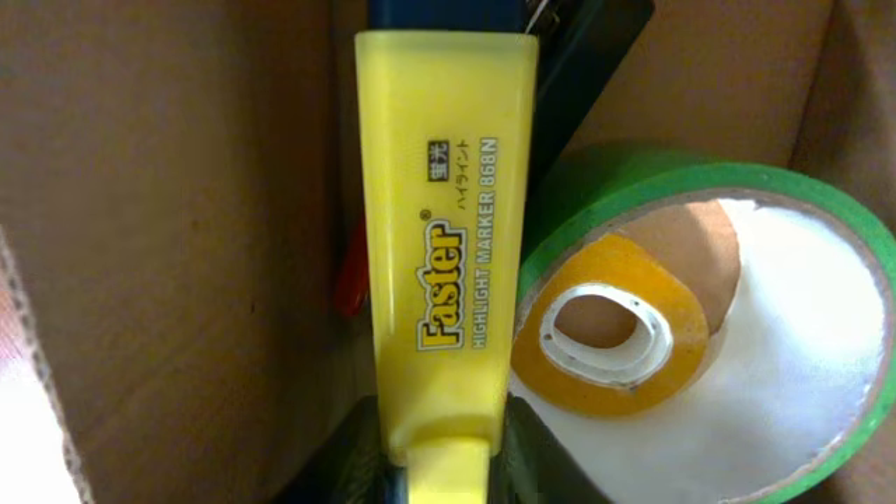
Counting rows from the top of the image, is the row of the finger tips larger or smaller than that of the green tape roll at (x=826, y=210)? Larger.
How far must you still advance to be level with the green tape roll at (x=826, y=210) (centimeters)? 0.9cm.
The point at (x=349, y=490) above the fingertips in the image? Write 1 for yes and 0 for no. 0.
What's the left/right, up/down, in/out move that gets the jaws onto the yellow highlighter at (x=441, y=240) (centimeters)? 0.0cm left, 4.5cm up, 1.1cm back.
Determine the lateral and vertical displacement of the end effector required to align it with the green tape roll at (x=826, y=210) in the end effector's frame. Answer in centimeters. 7.2cm right, 4.3cm up.
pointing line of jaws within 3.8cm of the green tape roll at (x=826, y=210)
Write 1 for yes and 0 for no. 0
